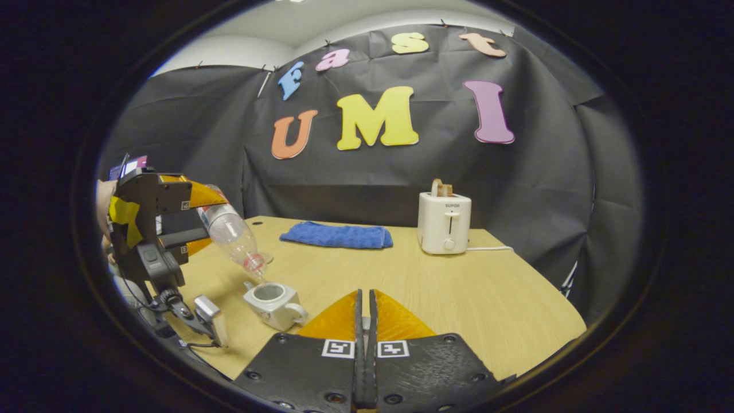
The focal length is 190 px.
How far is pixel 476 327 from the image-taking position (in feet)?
0.626

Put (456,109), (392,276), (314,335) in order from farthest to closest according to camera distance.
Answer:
1. (456,109)
2. (392,276)
3. (314,335)

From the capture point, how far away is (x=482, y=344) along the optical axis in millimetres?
154

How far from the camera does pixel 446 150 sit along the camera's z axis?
59.8 centimetres

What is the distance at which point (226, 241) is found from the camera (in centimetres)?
19.3

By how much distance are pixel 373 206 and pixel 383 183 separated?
0.407 ft

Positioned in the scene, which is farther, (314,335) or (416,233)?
(416,233)

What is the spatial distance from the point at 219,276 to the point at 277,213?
0.858m

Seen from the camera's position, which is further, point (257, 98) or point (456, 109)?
point (257, 98)

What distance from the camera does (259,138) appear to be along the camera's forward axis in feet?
3.579

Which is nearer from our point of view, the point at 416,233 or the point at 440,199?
the point at 440,199

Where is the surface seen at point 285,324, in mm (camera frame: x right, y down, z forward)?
(-100, 145, 193)

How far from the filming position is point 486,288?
0.288m

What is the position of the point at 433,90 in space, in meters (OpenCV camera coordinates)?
(0.280, -0.613, 0.537)

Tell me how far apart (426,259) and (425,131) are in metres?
0.534

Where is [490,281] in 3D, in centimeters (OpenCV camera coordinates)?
(25.9, 13.3, 30.6)

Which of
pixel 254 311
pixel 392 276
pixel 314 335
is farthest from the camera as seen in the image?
pixel 392 276

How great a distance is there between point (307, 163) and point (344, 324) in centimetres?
97.1

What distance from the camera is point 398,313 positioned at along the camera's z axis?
105 millimetres

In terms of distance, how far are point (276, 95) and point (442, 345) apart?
1.670m

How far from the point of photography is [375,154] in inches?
29.21

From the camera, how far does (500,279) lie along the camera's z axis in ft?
1.013

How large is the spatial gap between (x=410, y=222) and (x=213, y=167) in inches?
55.04
